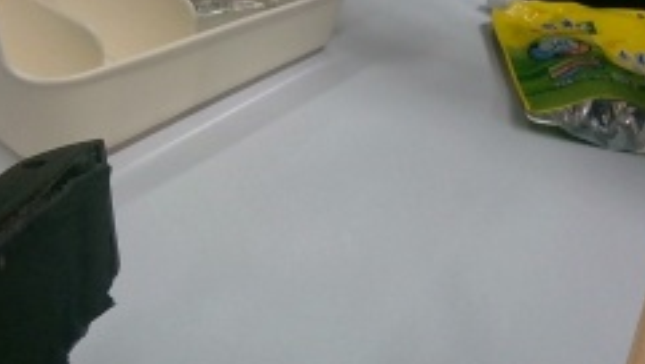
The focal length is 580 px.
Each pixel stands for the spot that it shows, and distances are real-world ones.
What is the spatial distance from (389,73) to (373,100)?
38 mm

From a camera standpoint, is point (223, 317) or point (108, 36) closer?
point (223, 317)

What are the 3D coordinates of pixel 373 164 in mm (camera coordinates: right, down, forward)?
(26, -9, 298)

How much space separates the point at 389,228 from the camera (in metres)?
0.263

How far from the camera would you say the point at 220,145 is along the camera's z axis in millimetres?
286

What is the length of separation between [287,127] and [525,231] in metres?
0.132

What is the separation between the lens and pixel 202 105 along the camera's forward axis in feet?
1.011

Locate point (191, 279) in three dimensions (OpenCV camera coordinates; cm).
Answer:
(-4.9, 3.7, 22.2)

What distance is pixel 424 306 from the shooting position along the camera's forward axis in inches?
9.17

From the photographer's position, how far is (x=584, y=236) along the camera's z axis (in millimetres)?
285

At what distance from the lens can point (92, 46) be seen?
0.228 meters

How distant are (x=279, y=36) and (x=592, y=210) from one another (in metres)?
0.194

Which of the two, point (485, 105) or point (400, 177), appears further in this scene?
point (485, 105)

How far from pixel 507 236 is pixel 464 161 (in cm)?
5.6

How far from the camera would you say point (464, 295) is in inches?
9.49

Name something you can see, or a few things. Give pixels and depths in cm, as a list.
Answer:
- pouch (603,68): 35.9 cm

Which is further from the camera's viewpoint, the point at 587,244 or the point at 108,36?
the point at 108,36

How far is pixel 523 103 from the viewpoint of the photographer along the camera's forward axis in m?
0.355
